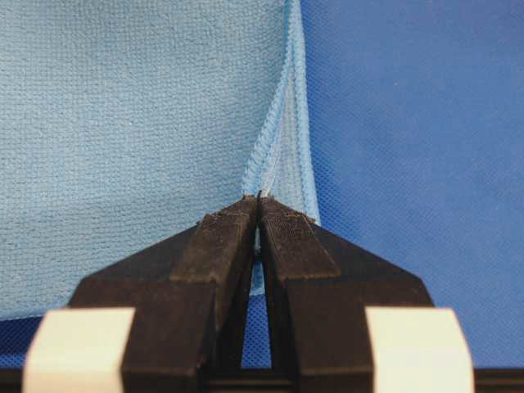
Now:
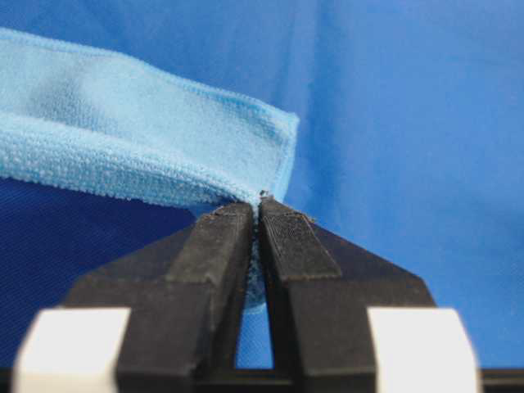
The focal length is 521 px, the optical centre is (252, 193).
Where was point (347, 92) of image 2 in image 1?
out of view
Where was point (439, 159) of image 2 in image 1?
out of view
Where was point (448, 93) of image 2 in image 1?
out of view
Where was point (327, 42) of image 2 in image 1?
out of view
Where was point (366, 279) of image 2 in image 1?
on the gripper
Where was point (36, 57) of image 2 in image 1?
out of view
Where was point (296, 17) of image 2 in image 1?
out of view
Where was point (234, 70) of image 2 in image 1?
out of view
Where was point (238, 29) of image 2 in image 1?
out of view
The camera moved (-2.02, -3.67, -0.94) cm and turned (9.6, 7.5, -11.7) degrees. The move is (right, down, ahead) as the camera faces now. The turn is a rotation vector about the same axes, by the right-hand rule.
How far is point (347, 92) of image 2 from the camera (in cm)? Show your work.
Match in image 1: out of view, so can't triangulate
Depth ≈ 23.7 cm
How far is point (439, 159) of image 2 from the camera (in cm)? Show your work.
Match in image 1: out of view, so can't triangulate
Depth ≈ 23.7 cm
